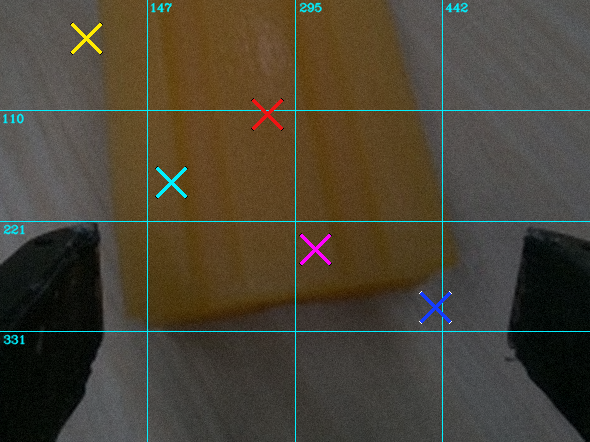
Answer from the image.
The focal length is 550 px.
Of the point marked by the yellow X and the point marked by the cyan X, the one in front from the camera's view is the point marked by the cyan X.
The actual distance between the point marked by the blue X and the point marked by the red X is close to 6.6 centimeters.
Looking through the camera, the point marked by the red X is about 12.7 centimeters away.
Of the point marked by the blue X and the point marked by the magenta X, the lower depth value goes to the point marked by the magenta X.
